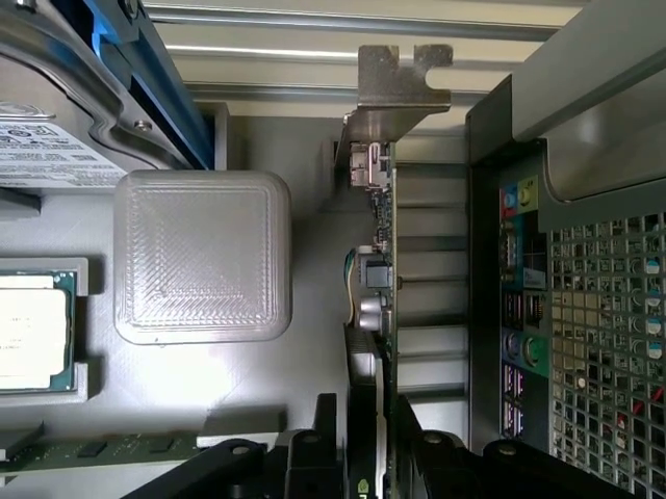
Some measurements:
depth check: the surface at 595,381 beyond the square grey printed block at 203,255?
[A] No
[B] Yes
B

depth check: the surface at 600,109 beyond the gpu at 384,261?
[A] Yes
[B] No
A

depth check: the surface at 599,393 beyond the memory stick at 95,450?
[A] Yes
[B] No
B

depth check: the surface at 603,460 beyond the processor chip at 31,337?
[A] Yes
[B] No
B

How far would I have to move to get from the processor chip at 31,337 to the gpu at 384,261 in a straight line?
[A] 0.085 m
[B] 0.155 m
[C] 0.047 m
B

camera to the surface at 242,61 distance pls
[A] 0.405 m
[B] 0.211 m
B

